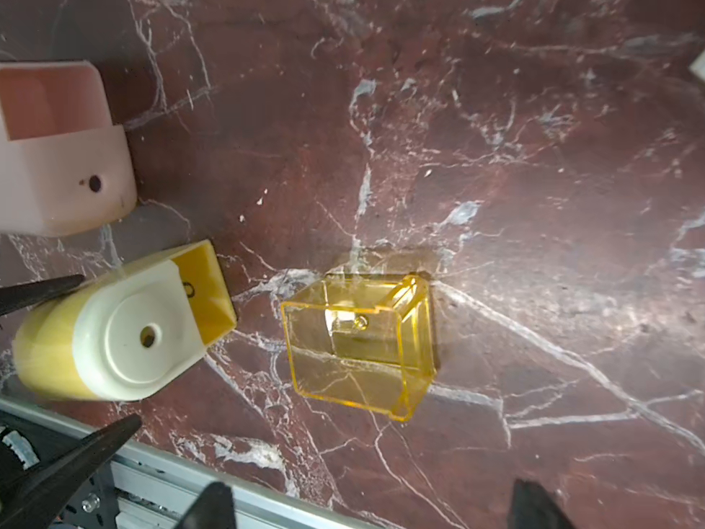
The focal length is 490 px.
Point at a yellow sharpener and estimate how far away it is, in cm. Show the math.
Pixel: (130, 339)
Opposite edges: (100, 277), (151, 395)
Apparent size = sqrt((151 - 100)^2 + (395 - 277)^2) = 129 px
Actual size: about 5.1 cm
Distance = focal length * actual size / apparent size = 490 * 5.1 / 129 = 19.4 cm
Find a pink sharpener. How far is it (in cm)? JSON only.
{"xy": [38, 156], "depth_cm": 22.4}
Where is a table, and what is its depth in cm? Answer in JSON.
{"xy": [513, 104], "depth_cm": 18.2}
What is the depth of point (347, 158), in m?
0.22
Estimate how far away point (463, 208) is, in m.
0.20
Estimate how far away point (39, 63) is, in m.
0.23
